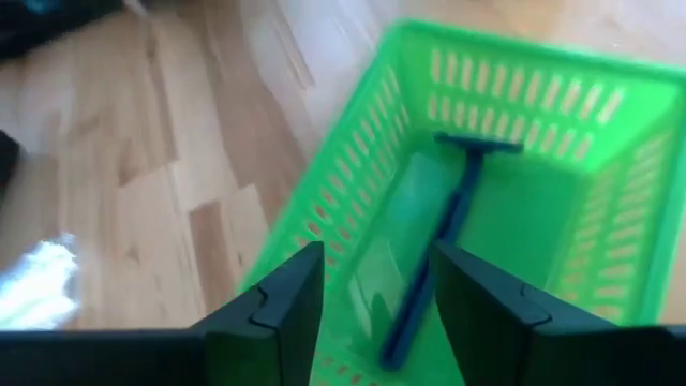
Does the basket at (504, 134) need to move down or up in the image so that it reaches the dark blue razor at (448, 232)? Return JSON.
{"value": "down"}
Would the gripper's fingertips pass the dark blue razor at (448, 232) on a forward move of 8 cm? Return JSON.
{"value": true}
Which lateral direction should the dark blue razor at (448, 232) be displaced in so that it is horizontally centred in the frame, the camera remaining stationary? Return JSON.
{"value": "left"}
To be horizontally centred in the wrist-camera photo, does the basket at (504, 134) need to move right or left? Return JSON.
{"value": "left"}
